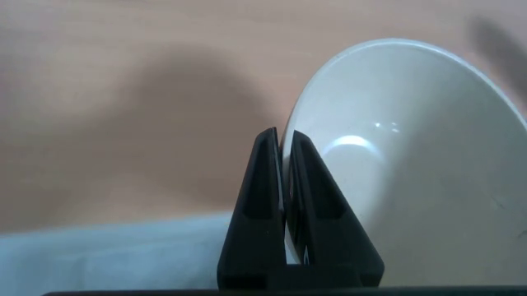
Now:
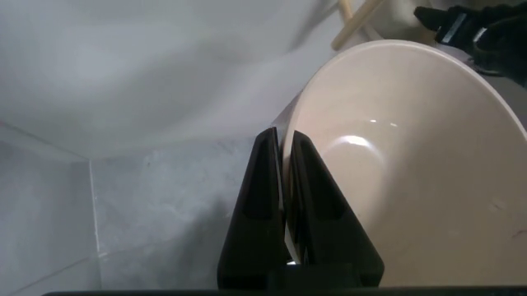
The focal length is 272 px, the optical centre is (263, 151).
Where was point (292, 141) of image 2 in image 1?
on the gripper
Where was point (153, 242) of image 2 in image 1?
out of view
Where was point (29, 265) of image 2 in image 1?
out of view
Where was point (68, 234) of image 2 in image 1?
out of view
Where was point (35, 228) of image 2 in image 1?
out of view
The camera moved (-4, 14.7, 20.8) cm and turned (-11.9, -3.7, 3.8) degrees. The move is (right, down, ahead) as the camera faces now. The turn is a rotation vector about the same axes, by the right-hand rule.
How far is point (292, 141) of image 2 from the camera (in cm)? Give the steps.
Match in image 1: it moves with the camera, so can't triangulate
Estimated depth ≈ 10.5 cm
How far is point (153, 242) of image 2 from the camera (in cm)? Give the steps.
Match in image 1: out of view, so can't triangulate
Estimated depth ≈ 67.7 cm
